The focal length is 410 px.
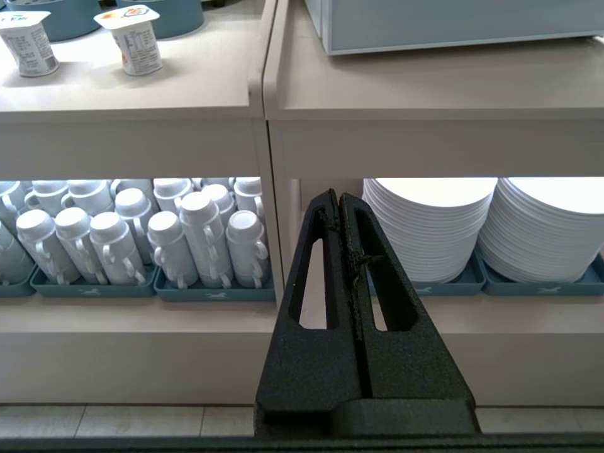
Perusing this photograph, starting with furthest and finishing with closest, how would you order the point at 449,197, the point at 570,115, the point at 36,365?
the point at 36,365 > the point at 449,197 > the point at 570,115

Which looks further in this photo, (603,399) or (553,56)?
(603,399)

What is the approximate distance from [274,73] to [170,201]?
45.0 cm

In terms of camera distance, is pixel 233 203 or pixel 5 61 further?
pixel 233 203

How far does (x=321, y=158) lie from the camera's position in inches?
19.72

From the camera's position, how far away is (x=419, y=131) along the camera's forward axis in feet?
1.525

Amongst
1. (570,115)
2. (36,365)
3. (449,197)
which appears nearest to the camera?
(570,115)

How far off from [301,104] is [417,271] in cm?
48.8

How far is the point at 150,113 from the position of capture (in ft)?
1.501

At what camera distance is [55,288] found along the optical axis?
87.1cm

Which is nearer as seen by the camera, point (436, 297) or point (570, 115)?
point (570, 115)

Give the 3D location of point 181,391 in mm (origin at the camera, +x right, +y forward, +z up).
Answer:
(-305, 1045, -418)

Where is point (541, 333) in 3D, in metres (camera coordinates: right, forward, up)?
(0.476, 0.815, -0.214)

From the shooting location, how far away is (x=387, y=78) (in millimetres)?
492

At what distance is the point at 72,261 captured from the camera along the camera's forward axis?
0.872 metres

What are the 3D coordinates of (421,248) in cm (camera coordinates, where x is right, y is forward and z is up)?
(22.6, 78.1, -4.2)

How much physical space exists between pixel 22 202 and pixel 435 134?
0.830 m

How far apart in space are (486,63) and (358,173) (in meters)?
0.211

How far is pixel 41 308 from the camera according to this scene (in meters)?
0.879

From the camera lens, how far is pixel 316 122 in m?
0.463

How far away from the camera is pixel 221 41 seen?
0.581 m

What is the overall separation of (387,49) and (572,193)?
0.457 meters

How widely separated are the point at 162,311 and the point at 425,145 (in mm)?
641
